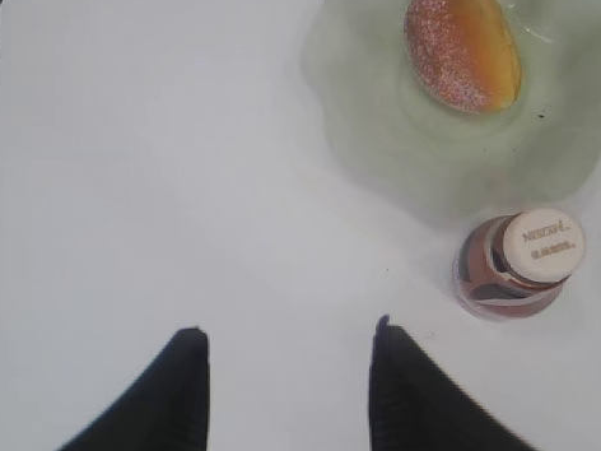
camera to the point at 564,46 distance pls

44.1cm

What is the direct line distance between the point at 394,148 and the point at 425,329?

12.7cm

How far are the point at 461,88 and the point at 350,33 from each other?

9.0cm

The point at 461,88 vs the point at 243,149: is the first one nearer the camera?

yep

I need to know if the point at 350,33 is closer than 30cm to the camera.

nope

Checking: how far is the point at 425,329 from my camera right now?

43.4cm

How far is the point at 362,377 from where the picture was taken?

43.5cm

